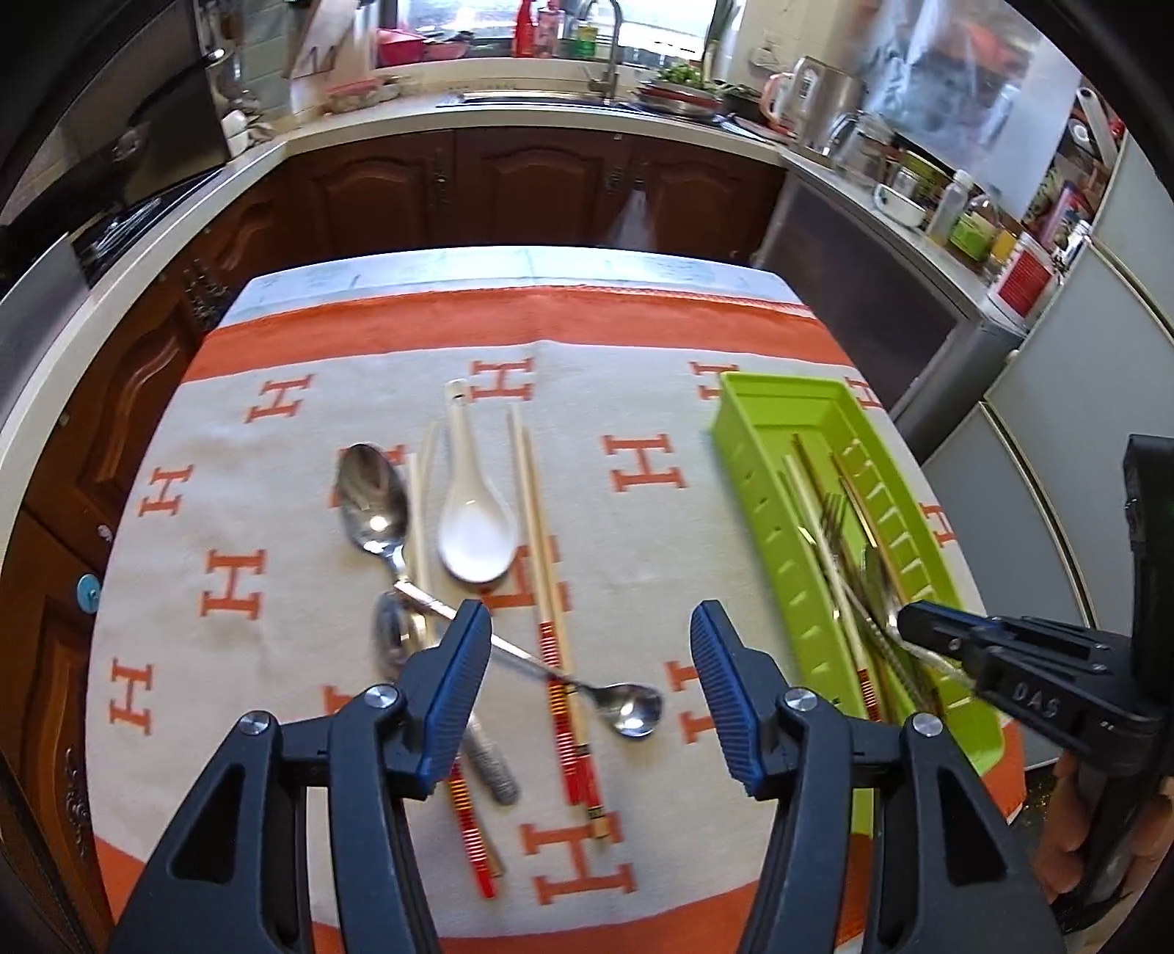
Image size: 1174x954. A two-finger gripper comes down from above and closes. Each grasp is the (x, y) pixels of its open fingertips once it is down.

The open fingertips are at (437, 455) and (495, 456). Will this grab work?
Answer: Yes

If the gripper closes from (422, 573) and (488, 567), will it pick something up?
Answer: No

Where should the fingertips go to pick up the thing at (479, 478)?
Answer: [[437, 469], [501, 466]]

